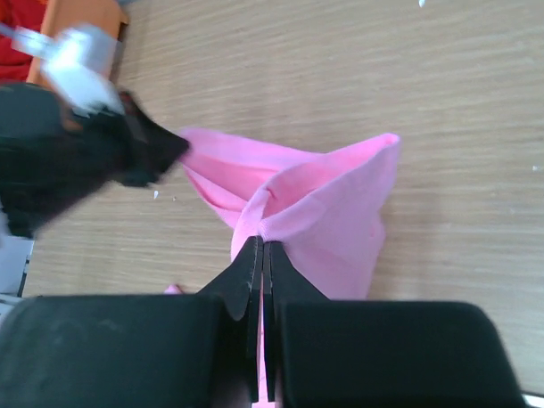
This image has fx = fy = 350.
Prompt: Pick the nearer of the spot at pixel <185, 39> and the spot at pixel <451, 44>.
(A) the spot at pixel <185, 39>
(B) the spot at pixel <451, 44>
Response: (B) the spot at pixel <451, 44>

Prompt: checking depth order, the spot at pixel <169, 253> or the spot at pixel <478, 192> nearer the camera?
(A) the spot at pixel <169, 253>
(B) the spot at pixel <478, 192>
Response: (B) the spot at pixel <478, 192>

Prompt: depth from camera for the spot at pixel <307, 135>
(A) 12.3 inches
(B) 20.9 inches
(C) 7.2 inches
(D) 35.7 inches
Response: (B) 20.9 inches

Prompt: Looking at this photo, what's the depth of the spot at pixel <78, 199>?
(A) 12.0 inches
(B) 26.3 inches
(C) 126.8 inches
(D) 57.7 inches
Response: (A) 12.0 inches

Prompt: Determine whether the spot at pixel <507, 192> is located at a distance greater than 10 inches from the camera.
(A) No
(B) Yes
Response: (B) Yes

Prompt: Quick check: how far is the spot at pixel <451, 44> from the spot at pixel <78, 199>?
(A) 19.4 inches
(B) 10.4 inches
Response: (A) 19.4 inches

